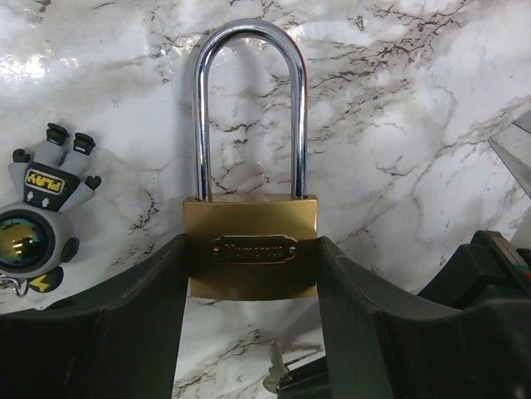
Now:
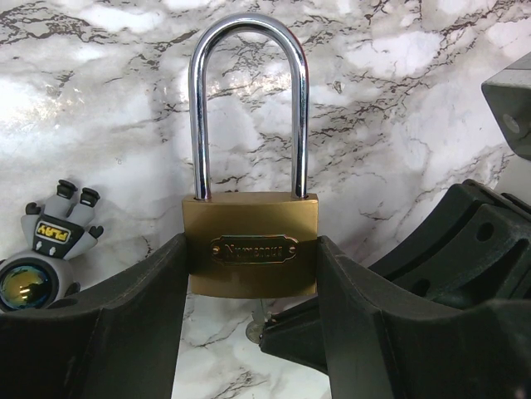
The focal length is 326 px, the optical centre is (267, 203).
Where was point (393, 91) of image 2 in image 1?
[421, 29]
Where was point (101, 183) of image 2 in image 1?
[96, 128]
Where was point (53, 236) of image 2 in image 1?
[45, 186]
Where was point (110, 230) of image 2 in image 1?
[109, 182]
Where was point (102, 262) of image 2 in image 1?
[101, 216]
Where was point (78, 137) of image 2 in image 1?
[67, 74]
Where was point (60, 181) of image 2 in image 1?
[50, 125]
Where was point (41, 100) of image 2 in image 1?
[19, 28]
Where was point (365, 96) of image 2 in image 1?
[389, 34]
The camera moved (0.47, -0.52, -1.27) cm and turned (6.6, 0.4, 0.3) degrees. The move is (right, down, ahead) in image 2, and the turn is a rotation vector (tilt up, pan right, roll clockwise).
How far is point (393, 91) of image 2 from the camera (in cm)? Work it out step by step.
Same point in image 1: (421, 29)
Lens distortion: small
Without the rotation = (421, 29) rotated by (-6.6, -0.4, -0.3) degrees = (410, 74)
Parallax in x = 410 - 393 = 17 px
Pixels from centre = 410 - 267 = 143 px
Depth = (focal length × move right - pixels from centre × move ahead) / parallax = (326 × 0.47 - 143 × (-1.27)) / 17 = (153.22 - (-181.61)) / 17 = 334.83 / 17 = 19.7 cm
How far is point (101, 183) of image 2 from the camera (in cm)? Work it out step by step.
Same point in image 1: (96, 128)
Lens distortion: small
Without the rotation = (96, 128) rotated by (-6.6, -0.4, -0.3) degrees = (96, 167)
Parallax in y = 167 - 183 = -16 px
Pixels from centre = 167 - 203 = -36 px
Depth = (focal length × move down - pixels from centre × move ahead) / parallax = (326 × (-0.52) - (-36) × (-1.27)) / (-16) = (-169.52 - 45.72) / (-16) = -215.24 / (-16) = 13.5 cm
